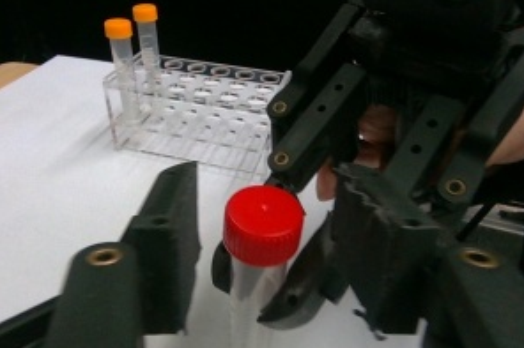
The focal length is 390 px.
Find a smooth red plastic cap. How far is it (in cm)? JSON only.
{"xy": [264, 214], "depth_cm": 10.0}
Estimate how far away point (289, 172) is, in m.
0.130
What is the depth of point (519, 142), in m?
0.158
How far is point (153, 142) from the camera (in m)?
0.381
